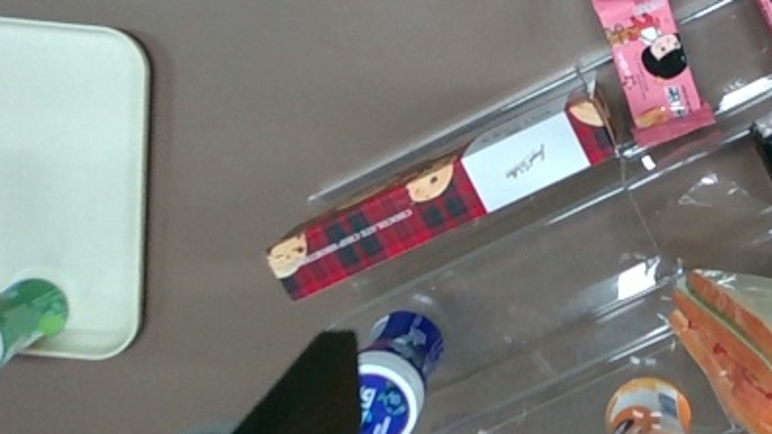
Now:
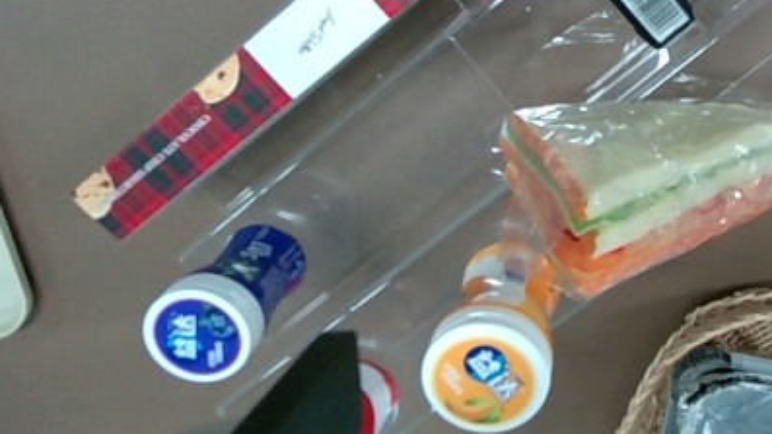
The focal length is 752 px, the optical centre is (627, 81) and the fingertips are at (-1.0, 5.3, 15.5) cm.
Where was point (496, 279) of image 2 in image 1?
[659, 412]
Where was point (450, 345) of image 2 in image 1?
out of view
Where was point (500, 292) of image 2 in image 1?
[666, 425]
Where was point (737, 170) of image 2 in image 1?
out of view
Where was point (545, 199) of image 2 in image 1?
[733, 356]
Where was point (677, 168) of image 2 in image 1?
out of view
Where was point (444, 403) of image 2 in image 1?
out of view
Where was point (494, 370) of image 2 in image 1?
out of view
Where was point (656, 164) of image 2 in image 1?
out of view
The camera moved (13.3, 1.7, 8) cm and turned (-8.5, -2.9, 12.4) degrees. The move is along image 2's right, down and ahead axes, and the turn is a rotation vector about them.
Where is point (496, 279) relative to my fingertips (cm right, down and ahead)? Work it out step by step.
Same point in image 1: (659, 412)
Lens distortion: small
Without the rotation = (659, 412) rotated by (8.5, 2.9, -12.4) degrees = (750, 271)
Shift in x = 750 - 496 = 254 px
Pixels from centre = 750 - 627 = 123 px
Depth = (focal length * move right - pixels from centre * move ahead) / shift = (752 * 13.3 - 123 * 8) / 254 = (10001.6 - 984) / 254 = 9017.6 / 254 = 35.5 cm
Right of the camera = (x - centre x) * depth / focal length = (496 - 627) * 35.5 / 752 = -6.2 cm
Down from the camera = (y - centre y) * depth / focal length = (279 - 81) * 35.5 / 752 = 9.3 cm
From the fingertips = (right, down, depth) - fingertips = (-6.2, 9.3, 35.5) - (-1.0, 5.3, 15.5) = (-5.2, 4.0, 20.0) cm
Between the fingers? no
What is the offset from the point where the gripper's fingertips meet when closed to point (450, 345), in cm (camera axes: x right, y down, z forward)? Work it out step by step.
Same point in image 1: out of view, so can't triangulate
Depth: about 31.4 cm
Right of the camera = (x - centre x) * depth / focal length = (450 - 627) * 31.4 / 752 = -7.4 cm
Down from the camera = (y - centre y) * depth / focal length = (345 - 81) * 31.4 / 752 = 11.0 cm
From the fingertips = (right, down, depth) - fingertips = (-7.4, 11.0, 31.4) - (-1.0, 5.3, 15.5) = (-6.4, 5.7, 15.9) cm
Between the fingers? no
